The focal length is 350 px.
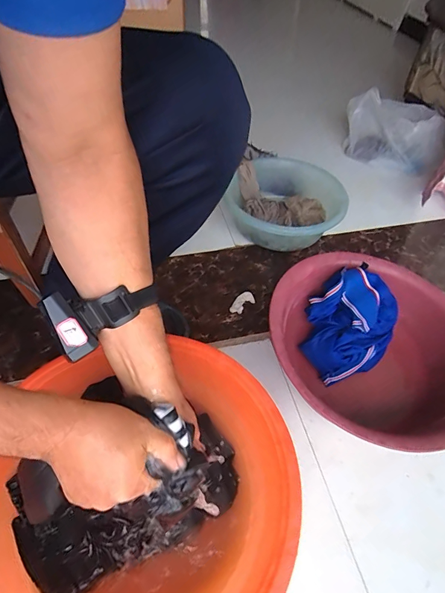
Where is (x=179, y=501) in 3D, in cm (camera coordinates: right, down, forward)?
(-4.4, 21.4, 36.6)

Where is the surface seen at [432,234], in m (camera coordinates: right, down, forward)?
(0.595, -0.177, 0.981)

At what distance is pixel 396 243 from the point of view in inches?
35.94

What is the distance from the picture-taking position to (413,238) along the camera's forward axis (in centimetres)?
96.6

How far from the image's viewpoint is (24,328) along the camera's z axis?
2.266 ft

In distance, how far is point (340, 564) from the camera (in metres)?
0.491

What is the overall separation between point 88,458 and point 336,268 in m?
0.545

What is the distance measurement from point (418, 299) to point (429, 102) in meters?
0.934

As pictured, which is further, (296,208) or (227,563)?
(296,208)

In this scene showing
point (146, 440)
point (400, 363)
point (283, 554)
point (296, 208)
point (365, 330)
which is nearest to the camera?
point (146, 440)

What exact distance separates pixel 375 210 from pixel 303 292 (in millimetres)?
565

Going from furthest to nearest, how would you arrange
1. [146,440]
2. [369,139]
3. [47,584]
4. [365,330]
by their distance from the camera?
[369,139] > [365,330] > [47,584] > [146,440]

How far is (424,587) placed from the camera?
0.481 meters

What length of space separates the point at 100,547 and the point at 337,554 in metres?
0.334

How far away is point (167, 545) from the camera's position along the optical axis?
48.2cm

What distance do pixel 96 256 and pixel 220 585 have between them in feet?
1.442

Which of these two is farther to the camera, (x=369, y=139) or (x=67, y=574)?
(x=369, y=139)

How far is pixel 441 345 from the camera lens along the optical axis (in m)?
0.663

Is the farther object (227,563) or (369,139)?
(369,139)

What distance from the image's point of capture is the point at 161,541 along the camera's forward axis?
484 mm

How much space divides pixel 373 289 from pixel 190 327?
365 mm

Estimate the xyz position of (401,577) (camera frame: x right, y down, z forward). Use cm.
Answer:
(25.3, 39.7, 48.7)

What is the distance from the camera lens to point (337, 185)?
0.894m
